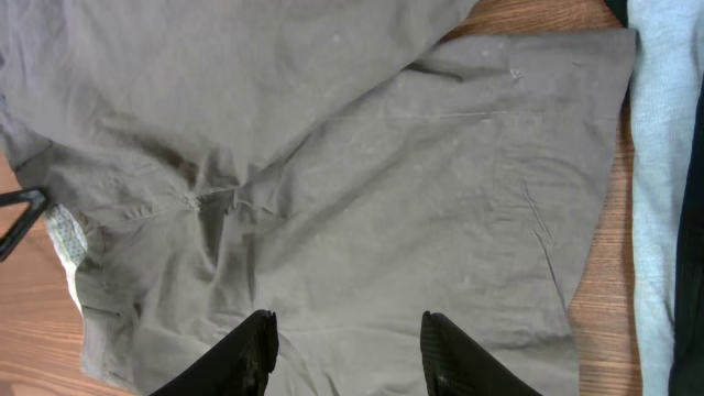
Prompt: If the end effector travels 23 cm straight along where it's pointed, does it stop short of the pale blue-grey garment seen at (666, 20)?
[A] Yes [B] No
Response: [B]

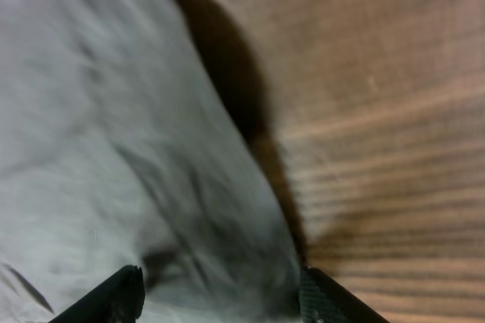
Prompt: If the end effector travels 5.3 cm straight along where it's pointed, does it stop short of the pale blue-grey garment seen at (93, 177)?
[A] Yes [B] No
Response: [B]

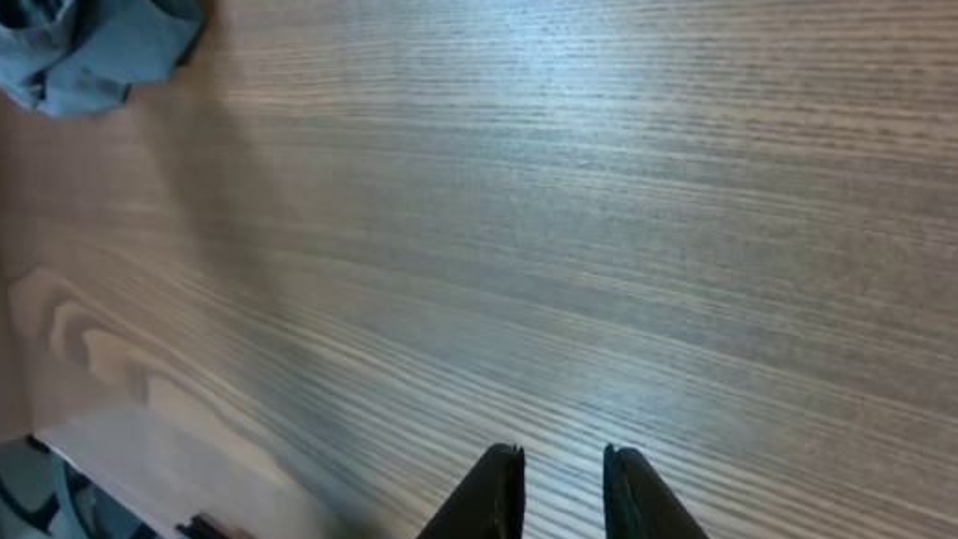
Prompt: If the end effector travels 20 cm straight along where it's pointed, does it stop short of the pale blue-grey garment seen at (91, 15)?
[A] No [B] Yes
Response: [B]

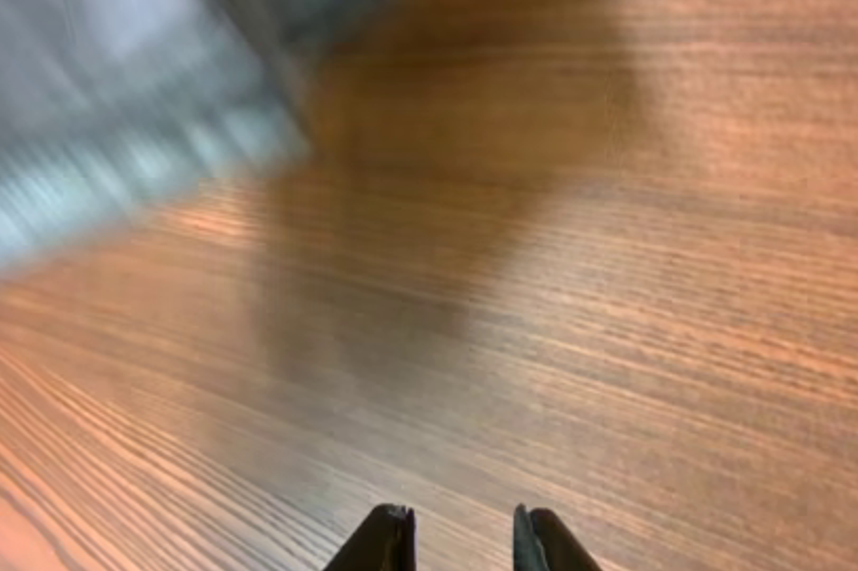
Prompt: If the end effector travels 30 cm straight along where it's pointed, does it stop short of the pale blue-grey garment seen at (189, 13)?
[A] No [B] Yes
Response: [A]

